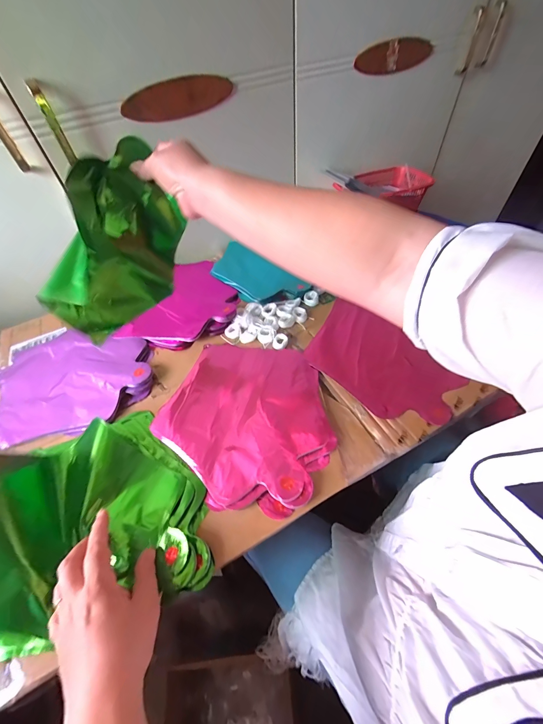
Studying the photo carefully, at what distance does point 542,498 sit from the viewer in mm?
188

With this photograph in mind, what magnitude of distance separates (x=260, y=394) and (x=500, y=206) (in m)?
2.424

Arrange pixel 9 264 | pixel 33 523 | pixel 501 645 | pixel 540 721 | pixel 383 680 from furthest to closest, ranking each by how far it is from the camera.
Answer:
pixel 9 264
pixel 33 523
pixel 383 680
pixel 501 645
pixel 540 721

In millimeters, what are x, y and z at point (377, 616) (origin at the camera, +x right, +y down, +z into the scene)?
(117, 282, 323)

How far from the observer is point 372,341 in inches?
17.98

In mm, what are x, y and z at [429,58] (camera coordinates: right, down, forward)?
(419, -806, 776)

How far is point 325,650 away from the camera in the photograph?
382 millimetres

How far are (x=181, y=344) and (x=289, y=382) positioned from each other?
0.677 ft

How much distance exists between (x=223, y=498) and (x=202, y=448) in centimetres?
7.2

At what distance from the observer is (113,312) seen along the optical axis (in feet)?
1.279

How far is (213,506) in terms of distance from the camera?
35.0 cm

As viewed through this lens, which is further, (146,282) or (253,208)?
(146,282)

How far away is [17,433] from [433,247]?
1.873 ft

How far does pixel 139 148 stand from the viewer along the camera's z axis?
1.147ft

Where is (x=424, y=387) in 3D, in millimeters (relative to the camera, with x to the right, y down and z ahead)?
(229, 39, 438)

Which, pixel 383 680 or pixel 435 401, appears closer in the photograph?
pixel 383 680

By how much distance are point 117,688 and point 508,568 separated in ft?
0.951

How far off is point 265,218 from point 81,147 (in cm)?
39.8

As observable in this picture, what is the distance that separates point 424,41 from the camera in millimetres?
704

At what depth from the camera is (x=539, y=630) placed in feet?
0.561

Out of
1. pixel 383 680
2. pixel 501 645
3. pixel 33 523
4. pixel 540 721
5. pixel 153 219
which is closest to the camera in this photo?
pixel 540 721

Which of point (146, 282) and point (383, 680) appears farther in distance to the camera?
point (146, 282)

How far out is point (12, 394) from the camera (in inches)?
18.90
